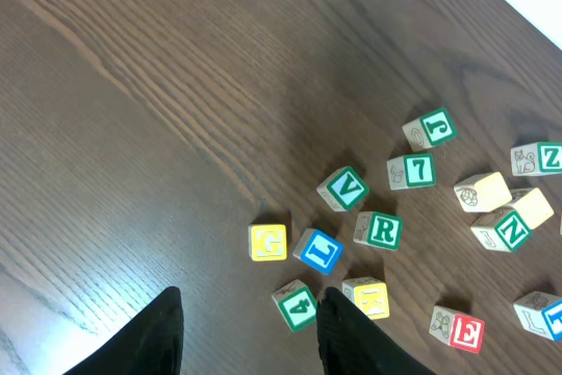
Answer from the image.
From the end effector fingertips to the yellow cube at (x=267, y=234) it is 0.197 m.
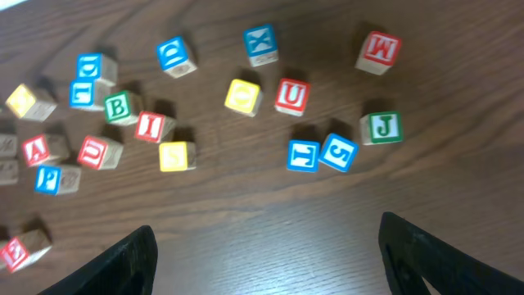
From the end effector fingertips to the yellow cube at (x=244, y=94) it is 0.203 m.
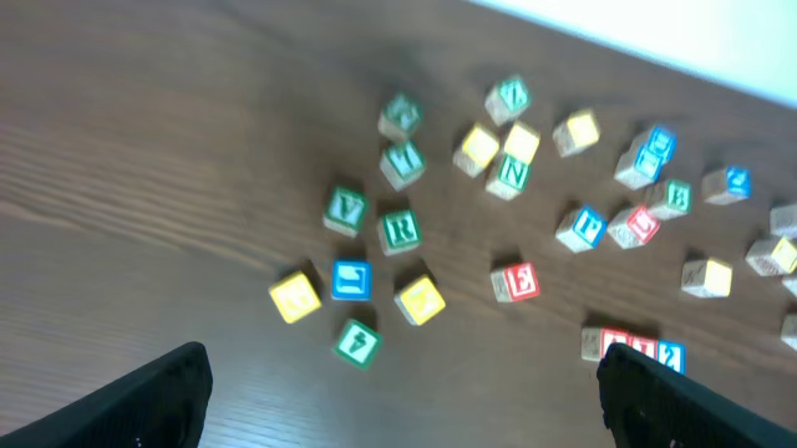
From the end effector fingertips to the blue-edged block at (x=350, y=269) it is 0.245 m.
